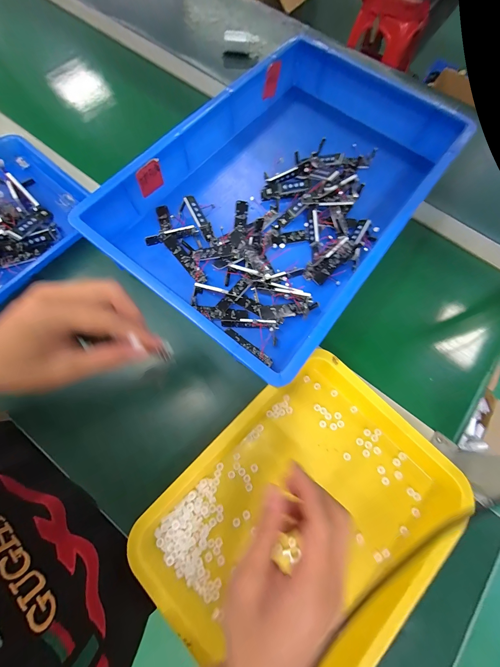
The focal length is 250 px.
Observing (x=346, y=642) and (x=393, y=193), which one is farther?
(x=393, y=193)

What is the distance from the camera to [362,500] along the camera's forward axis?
1.028ft

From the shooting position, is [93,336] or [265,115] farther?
[265,115]

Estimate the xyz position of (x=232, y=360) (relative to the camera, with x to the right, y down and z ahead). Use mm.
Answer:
(-30, 46, 423)

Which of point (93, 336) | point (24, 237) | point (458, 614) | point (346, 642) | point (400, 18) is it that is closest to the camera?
point (93, 336)

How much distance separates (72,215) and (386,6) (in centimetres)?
197.5

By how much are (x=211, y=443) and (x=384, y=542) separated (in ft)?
0.758

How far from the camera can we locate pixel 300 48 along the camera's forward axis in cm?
47.0

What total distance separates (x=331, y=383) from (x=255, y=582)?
0.776 ft

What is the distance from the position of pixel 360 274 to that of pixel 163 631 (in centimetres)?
55.0

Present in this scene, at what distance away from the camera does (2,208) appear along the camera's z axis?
392 mm

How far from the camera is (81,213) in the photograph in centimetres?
34.8

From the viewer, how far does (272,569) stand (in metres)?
0.163

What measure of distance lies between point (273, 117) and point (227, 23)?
0.359m

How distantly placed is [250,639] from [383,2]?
225.2 centimetres

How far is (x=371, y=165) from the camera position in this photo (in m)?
0.475

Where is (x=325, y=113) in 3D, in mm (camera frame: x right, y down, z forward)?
(145, -423, 488)

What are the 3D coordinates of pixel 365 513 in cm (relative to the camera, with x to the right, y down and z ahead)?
(14.1, 22.0, 31.1)

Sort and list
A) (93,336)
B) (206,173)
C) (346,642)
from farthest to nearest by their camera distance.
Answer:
(206,173), (346,642), (93,336)

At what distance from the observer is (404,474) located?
12.59 inches

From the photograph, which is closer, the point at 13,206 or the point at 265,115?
the point at 13,206

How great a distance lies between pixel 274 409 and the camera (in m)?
0.340

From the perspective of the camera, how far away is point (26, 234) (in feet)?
1.260
